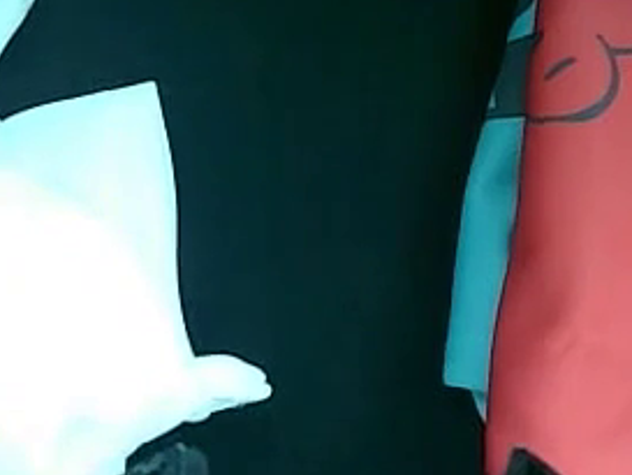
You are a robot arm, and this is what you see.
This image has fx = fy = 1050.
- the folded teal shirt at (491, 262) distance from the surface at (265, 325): 6.2 centimetres.
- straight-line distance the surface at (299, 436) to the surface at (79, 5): 13.1 centimetres.
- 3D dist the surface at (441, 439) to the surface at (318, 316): 4.7 centimetres.
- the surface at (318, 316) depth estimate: 28.4 centimetres.
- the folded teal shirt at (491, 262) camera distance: 26.7 centimetres.
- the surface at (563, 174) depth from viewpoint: 25.7 centimetres.
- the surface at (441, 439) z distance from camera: 28.3 centimetres.
